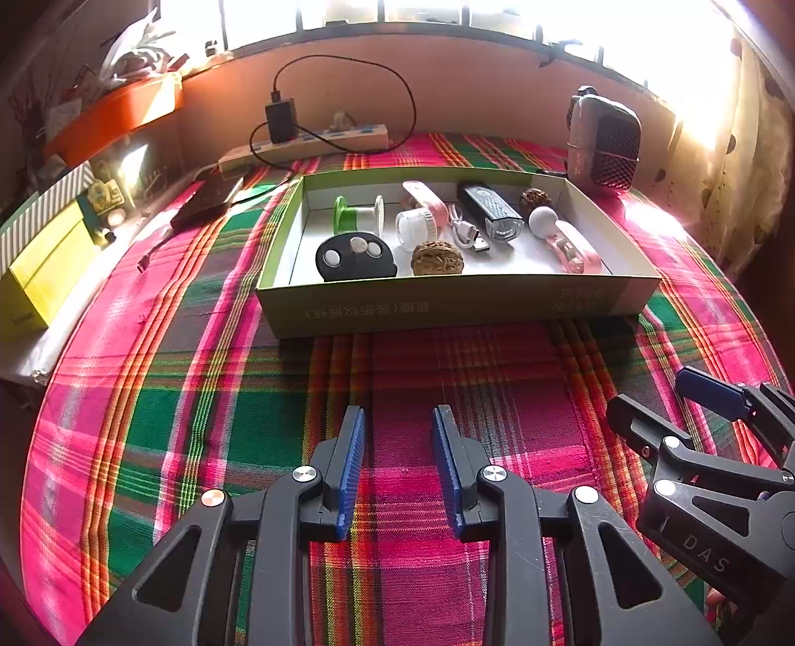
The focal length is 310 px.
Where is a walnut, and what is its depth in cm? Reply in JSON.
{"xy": [437, 256], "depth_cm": 16.4}
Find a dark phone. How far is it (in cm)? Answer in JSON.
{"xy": [213, 198], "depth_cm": 26.7}
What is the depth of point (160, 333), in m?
0.163
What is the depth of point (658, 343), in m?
0.152
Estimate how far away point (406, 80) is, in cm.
38.2
